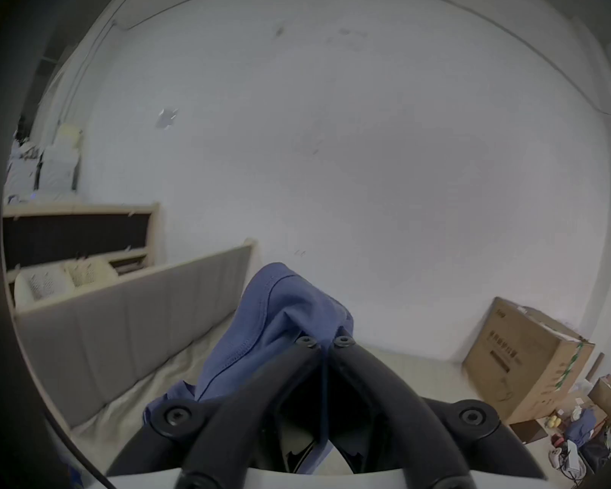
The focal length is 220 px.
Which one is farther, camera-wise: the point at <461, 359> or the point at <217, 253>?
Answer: the point at <461, 359>
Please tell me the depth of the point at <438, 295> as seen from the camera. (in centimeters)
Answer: 106.2 cm
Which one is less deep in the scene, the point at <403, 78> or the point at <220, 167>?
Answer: the point at <403, 78>
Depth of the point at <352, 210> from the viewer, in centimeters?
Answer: 112.5 cm
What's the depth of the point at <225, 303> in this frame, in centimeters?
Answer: 101.7 cm
